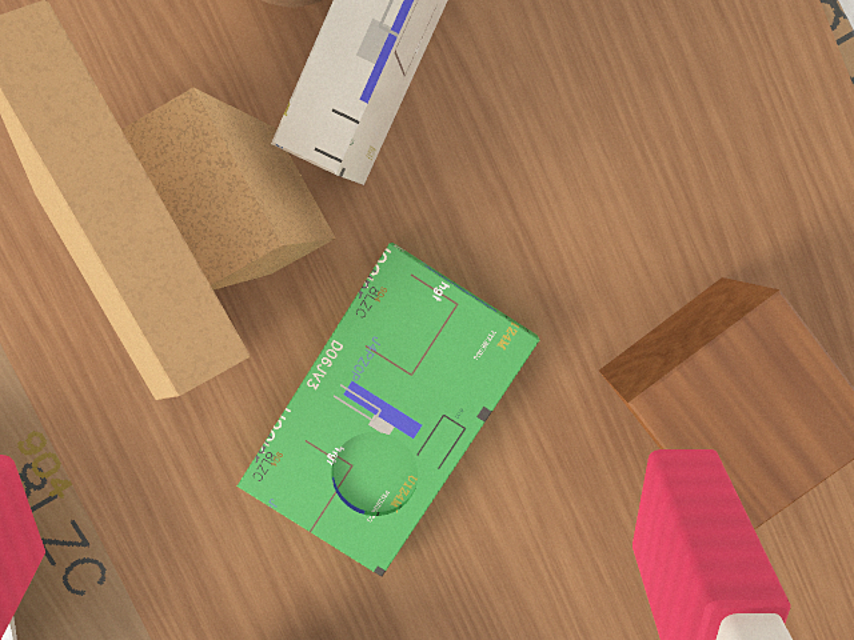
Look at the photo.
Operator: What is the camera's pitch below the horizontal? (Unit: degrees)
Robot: 83°
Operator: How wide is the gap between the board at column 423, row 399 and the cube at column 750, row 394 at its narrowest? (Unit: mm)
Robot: 30 mm
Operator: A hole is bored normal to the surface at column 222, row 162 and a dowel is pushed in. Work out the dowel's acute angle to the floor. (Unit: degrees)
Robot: 90°
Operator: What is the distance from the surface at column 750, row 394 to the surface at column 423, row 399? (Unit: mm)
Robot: 122 mm
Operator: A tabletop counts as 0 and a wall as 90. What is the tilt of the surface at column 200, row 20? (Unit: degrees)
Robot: 0°
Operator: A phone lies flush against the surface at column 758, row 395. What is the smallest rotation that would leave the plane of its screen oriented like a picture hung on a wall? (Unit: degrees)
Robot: 90°
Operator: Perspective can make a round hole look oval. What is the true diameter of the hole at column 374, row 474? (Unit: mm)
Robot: 35 mm
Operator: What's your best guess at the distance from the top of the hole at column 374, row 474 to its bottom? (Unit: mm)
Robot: 5 mm
